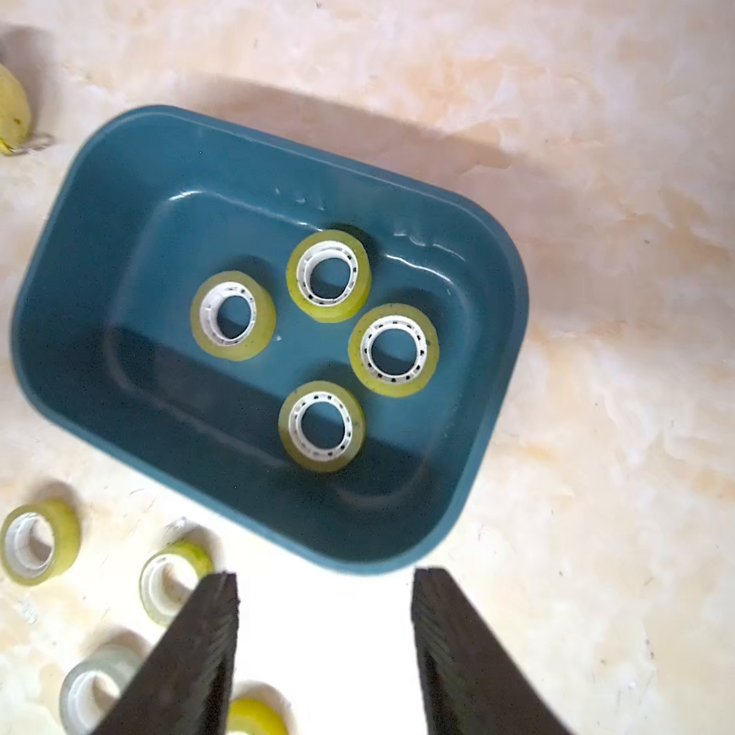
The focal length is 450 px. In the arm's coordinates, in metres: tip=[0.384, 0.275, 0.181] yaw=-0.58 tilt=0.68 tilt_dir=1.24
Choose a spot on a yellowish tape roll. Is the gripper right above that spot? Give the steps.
Yellowish tape roll: at (39, 542)
Spot straight below the gripper: (374, 510)
Gap right in the picture ≈ -0.222 m
Gap up in the picture ≈ -0.027 m
Picture right, in the arm's axes = (cos(yaw), sin(yaw)) = (cos(-0.58), sin(-0.58)) = (0.836, -0.548)
Picture up, in the arm's axes = (-sin(yaw), cos(yaw)) = (0.548, 0.836)
Move = gap right × picture right + gap up × picture up = -0.222 × (0.836, -0.548) + (-0.027) × (0.548, 0.836) = (-0.200, 0.099) m
Target = tip + move = (0.384, 0.275) + (-0.200, 0.099) = (0.184, 0.374) m
Distance to move = √((-0.200)² + 0.099²) = 0.223 m
Lined up (within 0.02 m)? 0.223 ≥ 0.02, so no
